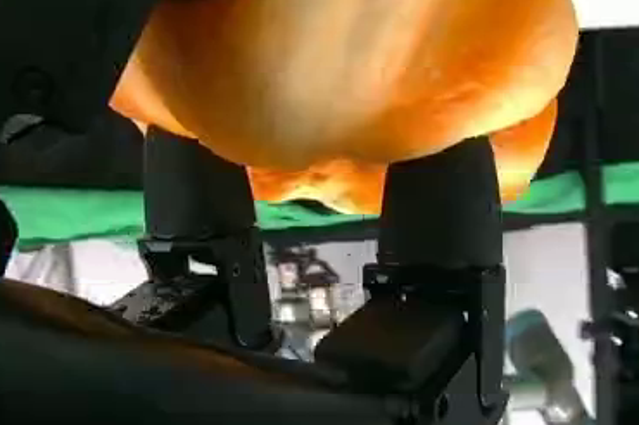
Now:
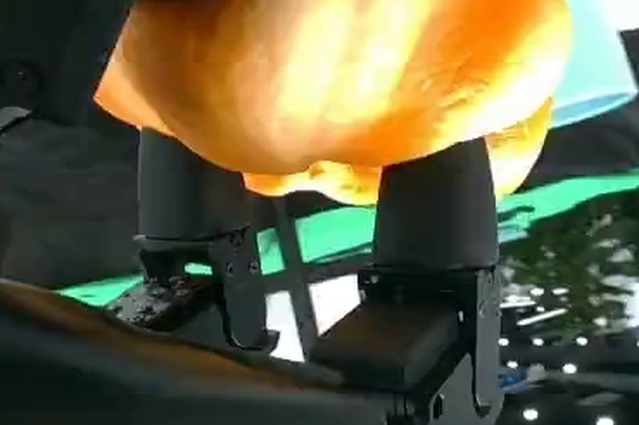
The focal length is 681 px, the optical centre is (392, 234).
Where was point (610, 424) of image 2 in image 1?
out of view
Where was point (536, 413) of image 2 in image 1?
out of view
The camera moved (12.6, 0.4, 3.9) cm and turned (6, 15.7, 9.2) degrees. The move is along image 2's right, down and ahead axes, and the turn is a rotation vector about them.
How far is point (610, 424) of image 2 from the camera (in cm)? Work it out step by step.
Same point in image 1: out of view, so can't triangulate
Estimated depth ≈ 581.0 cm
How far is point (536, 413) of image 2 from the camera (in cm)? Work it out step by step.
Same point in image 1: out of view, so can't triangulate
Estimated depth ≈ 603.3 cm
